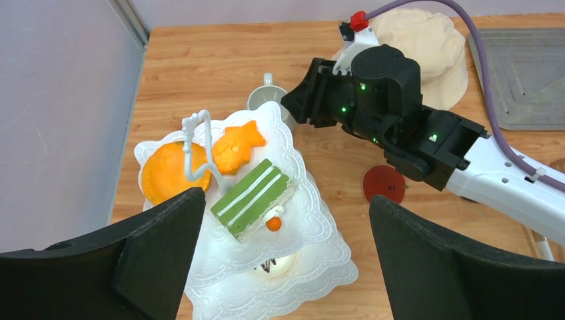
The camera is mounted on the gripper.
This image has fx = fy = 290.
Operator: Someone wants to drag the round orange pastry near <165, 183> to the green striped cake. Do they drag it right or left in the picture?
Robot: right
Operator: If the gripper fingers can only open to 0.02 m, is the green striped cake too wide to fit between them? Write 1 for yes and 0 for no.
Robot: 1
Operator: Tell me if the orange fish-shaped pastry near <242, 138> is up or down from the green striped cake in this photo.
Robot: up
Operator: In the camera's frame, what displacement brings the orange fish-shaped pastry near <242, 138> to where the round orange pastry near <165, 183> is? Give left/right, up/down and forward/back. I need it in m. Use signs: + is left and up and forward.
Robot: 0.063, -0.040, -0.022
